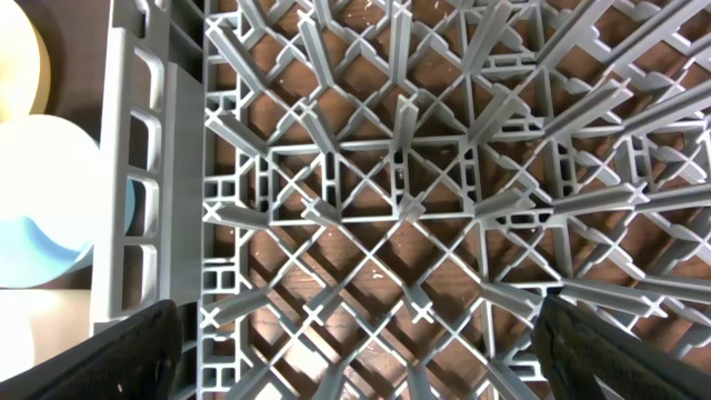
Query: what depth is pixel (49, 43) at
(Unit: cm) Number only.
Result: 31.4
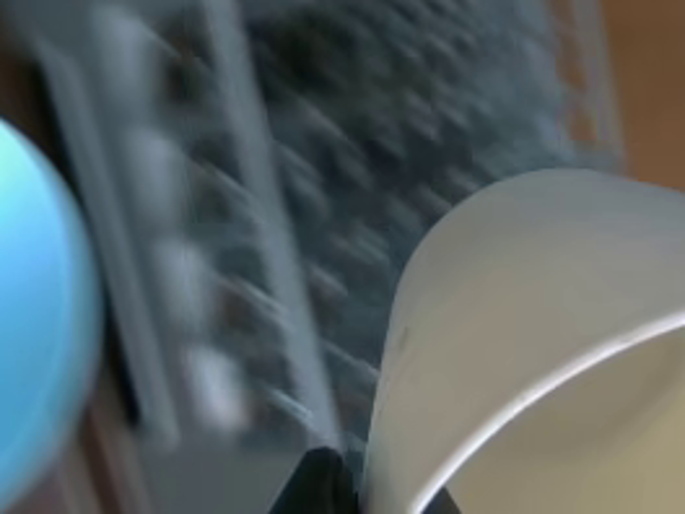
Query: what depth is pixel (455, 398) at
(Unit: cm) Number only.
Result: 8.2
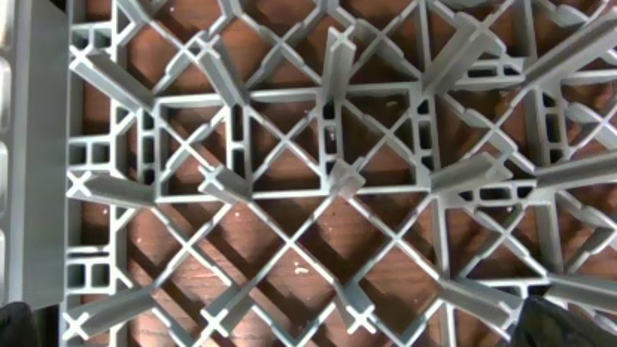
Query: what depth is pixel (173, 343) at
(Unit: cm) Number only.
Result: 26.3
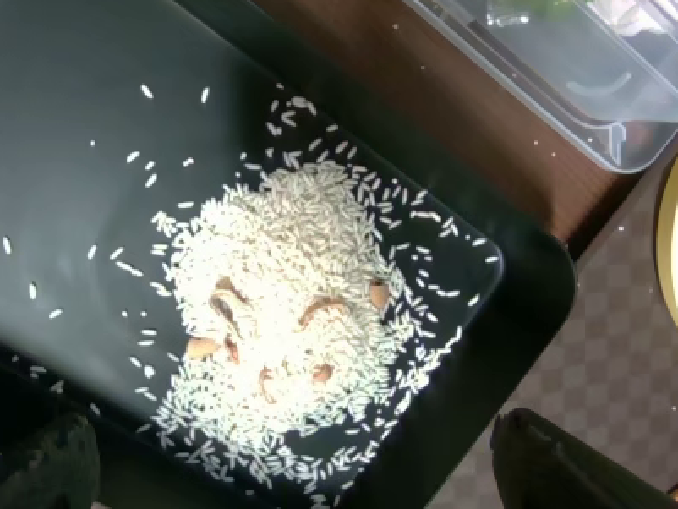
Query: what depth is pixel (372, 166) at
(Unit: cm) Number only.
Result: 24.3
